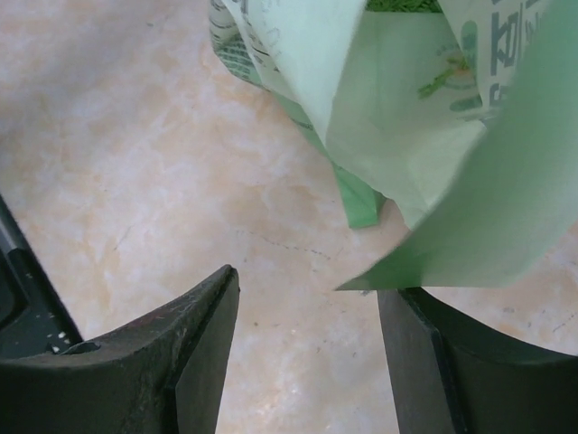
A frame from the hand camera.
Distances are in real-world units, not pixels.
- Between point (x=37, y=111) and point (x=237, y=103), what's the distance?
- 7.1 in.
- How far away does point (x=37, y=111) sit from the point where this was shot?
- 13.8 in.
- Distance of point (x=14, y=51) relative to point (x=215, y=293)?
- 15.4 in.
- What is the depth value of point (x=215, y=293)?
- 4.6 in.
- What distance is point (x=413, y=411) from the camera at?
- 3.7 in.
